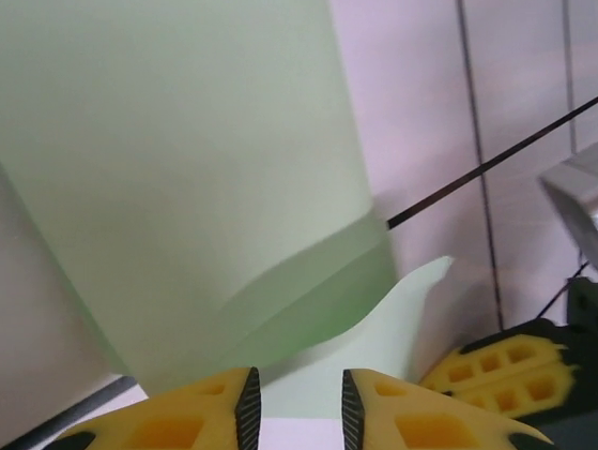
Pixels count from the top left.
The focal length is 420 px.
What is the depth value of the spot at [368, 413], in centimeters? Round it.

7 cm

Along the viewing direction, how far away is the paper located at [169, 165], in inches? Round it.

4 in

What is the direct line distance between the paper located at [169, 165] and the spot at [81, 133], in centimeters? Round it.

2 cm

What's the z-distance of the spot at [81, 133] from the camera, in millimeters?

91 mm

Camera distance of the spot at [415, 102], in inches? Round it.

6 in

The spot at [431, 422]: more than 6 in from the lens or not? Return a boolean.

False

